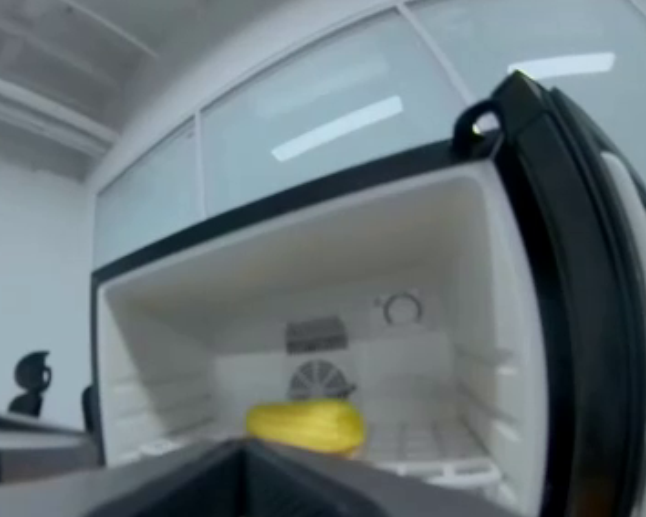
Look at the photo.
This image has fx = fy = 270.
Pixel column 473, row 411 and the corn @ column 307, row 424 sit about 0.154 m from each other.
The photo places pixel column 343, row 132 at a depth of 0.981 m.
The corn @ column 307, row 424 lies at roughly 0.194 m from the camera.
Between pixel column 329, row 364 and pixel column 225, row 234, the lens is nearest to pixel column 225, row 234.
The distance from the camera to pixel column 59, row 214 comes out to 1.408 m.
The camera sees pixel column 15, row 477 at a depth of 0.047 m.
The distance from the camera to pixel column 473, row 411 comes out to 0.225 m.
